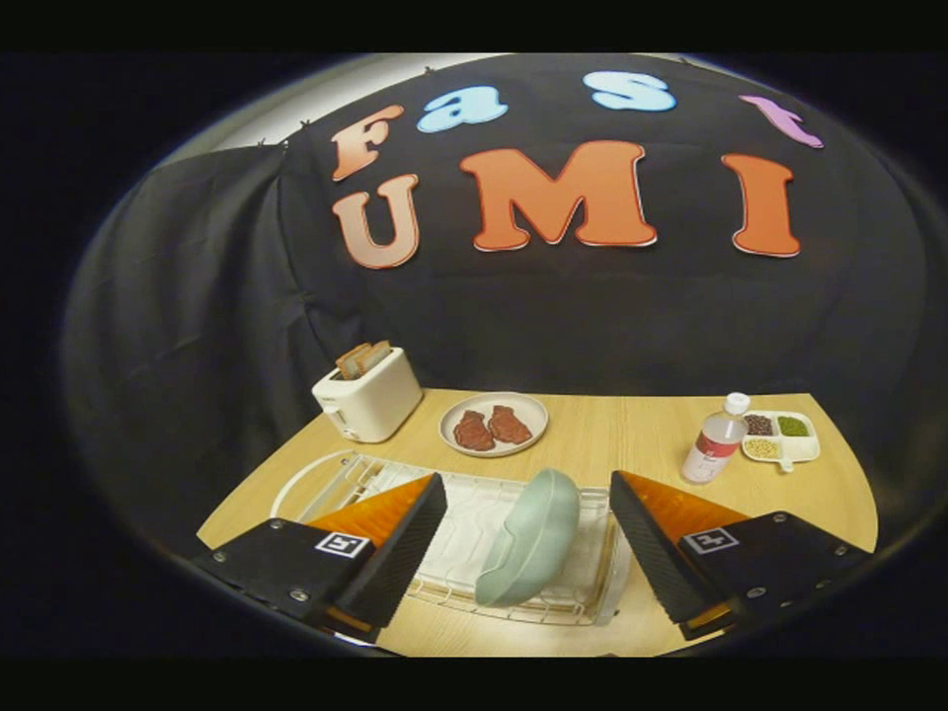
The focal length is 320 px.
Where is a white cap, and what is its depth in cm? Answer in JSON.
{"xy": [735, 401], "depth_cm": 29.6}
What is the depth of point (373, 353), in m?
0.548
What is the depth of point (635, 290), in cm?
55.4
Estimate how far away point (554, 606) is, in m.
0.245
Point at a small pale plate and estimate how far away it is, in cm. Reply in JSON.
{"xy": [529, 411], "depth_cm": 59.5}
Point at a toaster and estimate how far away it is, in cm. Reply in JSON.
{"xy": [366, 403], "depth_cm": 50.1}
